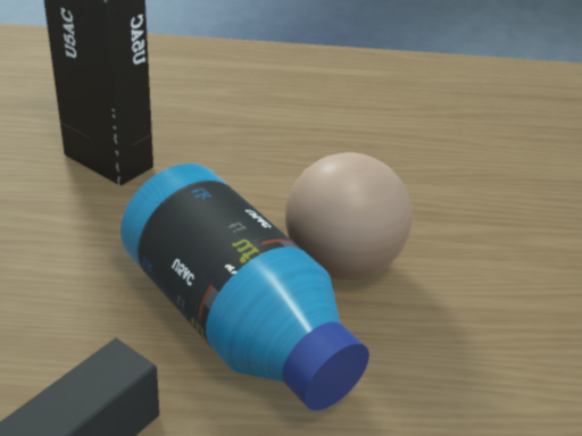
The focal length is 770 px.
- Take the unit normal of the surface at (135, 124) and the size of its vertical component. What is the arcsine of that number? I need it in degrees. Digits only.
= 0
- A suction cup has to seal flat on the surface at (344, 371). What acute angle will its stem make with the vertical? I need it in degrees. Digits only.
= 90
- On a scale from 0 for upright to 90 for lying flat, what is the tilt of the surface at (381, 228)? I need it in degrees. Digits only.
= 26
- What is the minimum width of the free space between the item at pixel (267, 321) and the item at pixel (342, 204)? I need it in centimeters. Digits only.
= 1
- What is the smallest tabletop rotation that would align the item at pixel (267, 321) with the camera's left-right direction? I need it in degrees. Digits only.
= 52
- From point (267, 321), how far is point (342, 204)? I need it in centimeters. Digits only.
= 7
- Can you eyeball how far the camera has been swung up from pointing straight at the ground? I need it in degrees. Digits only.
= 53
